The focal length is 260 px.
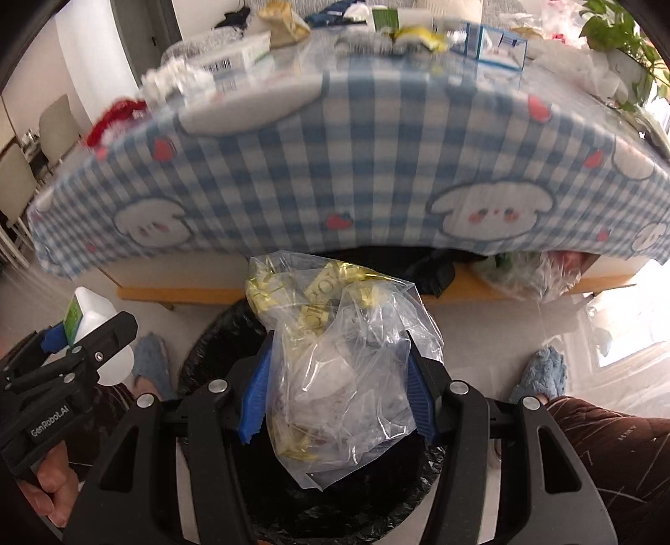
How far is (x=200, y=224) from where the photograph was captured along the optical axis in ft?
0.695

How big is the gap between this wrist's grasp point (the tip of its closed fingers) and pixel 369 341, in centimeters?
2.3

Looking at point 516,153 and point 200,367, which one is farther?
point 200,367

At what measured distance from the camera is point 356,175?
6.74 inches

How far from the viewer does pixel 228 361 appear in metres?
0.281

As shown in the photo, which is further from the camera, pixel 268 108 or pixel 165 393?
pixel 165 393

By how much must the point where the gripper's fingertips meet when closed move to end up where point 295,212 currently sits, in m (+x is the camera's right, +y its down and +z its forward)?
(-0.038, -0.086, 0.074)

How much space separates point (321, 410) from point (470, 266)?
1.119 ft

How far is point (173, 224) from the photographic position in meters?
0.212

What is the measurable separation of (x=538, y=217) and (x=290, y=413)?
0.252m

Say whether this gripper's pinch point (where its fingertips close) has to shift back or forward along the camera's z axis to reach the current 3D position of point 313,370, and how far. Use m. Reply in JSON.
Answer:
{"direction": "back", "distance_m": 0.025}

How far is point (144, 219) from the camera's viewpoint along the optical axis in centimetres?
20.2

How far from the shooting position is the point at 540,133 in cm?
11.8

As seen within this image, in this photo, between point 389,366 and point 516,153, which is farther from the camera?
point 516,153

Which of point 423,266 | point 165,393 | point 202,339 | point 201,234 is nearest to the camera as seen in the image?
point 201,234

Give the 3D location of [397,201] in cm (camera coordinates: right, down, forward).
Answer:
(4.3, -5.5, 19.2)

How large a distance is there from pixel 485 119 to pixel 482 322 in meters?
0.470

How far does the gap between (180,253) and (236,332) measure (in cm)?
11.5

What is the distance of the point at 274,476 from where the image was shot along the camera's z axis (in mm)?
240

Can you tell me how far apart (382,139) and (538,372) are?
0.495m

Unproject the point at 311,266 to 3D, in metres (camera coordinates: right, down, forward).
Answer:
(-0.015, -0.003, 0.131)

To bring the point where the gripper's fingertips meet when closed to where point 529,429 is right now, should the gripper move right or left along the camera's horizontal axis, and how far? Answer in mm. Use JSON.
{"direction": "right", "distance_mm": 53}

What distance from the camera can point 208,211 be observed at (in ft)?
0.653

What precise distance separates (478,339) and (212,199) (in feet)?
1.717

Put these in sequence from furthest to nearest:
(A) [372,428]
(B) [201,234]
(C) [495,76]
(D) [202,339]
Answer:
(D) [202,339]
(B) [201,234]
(C) [495,76]
(A) [372,428]

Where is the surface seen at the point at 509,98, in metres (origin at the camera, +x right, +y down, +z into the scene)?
(0.104, -0.108, 0.107)

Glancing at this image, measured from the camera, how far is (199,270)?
34.9 cm
